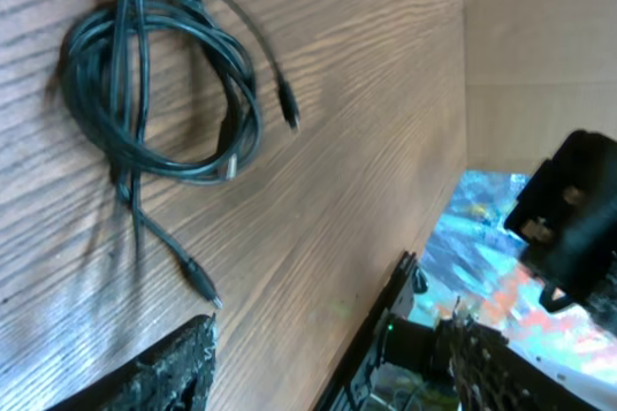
How far is the small black plug at [290, 112] laterally from where the fingertips are? Use inches. Positive means right.
Answer:
-1.7
Distance the end effector must still advance to draw level with the small black plug at [290, 112]? Use inches.
Answer:
10.0
